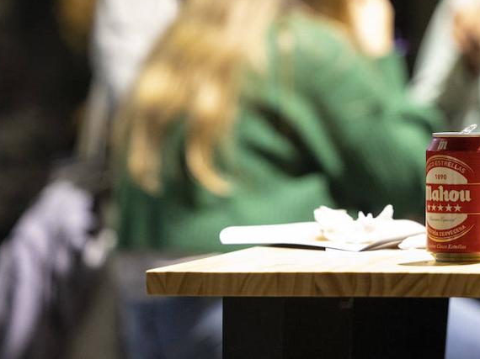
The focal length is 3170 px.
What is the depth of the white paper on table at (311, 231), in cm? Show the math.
Edges: (218, 239), (424, 234)
Physical size ≈ 28.2 cm
Size in pixels = √((424 − 218)² + (239 − 234)²) = 206 px
Distance = focal length × physical size ÷ size in pixels = 3170 × 28.2 ÷ 206 = 434.0 cm
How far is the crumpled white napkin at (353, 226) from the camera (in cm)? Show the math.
Edges: (315, 222), (394, 220)
Physical size ≈ 10.8 cm
Size in pixels = √((394 − 315)² + (222 − 220)²) = 79 px
Distance = focal length × physical size ÷ size in pixels = 3170 × 10.8 ÷ 79 = 433.4 cm
